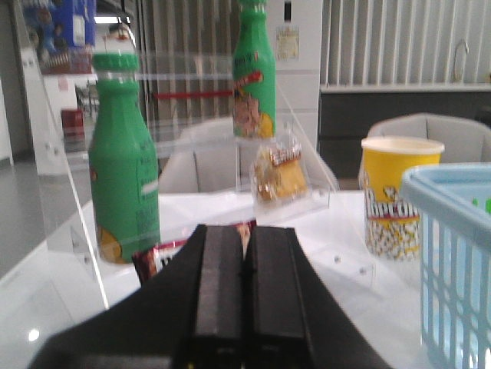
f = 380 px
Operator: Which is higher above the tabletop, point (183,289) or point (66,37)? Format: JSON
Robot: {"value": "point (66,37)"}
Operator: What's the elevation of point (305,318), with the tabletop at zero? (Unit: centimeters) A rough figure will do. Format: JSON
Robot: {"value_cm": 24}
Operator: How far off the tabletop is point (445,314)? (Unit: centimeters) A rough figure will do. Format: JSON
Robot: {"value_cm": 7}
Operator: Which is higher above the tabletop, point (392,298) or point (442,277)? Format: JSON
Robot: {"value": "point (442,277)"}
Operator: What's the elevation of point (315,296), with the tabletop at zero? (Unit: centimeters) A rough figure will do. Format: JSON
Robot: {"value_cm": 24}
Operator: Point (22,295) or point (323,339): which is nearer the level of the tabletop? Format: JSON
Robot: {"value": "point (22,295)"}
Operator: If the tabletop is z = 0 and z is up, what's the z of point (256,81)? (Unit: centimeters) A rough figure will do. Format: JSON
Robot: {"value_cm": 28}
